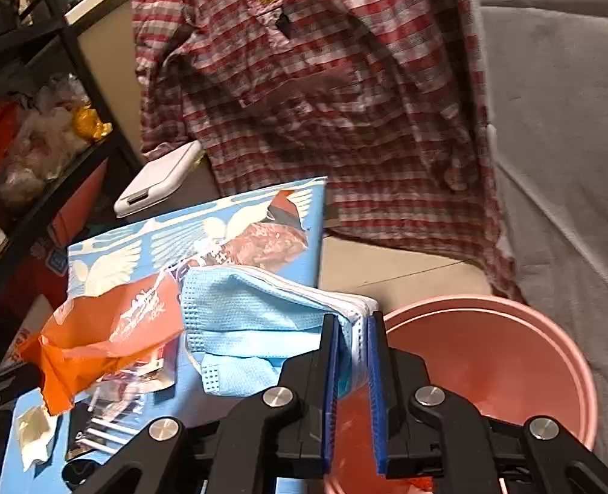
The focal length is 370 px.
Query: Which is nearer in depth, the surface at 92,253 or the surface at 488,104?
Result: surface at 488,104
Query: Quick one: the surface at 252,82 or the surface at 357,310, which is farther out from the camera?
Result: surface at 252,82
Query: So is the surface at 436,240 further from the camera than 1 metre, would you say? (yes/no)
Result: no
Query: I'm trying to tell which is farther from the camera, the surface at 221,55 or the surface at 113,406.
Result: surface at 221,55
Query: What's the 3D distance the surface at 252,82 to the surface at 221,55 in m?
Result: 0.092
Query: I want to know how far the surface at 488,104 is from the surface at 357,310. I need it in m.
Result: 0.389
